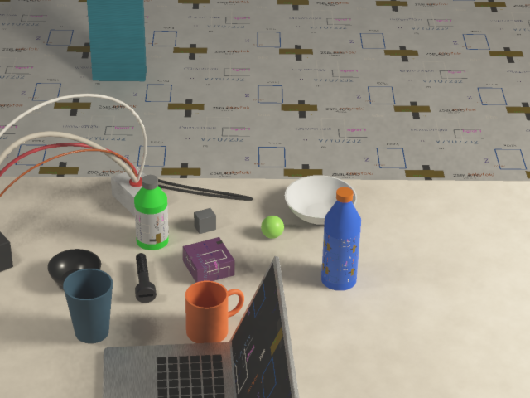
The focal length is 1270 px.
Input: What distance separates the bottle at (341,243) from the camera in metres? Leave out the unit.
Output: 2.29
Input: How far into the scene is the box at (209,260), counting from the camera in metres? Leave out the unit.
Output: 2.36
Input: Quick sanity check: the surface at (198,168) more than 6 m out from the camera?
Output: No
Input: how far away is the surface at (344,90) from the camera in this shot
Give it in metres. Leave out the unit.
Output: 4.28
Input: Which of the two, the surface at (170,167) or the bowl at (71,264), is further from the camera?
Output: surface at (170,167)
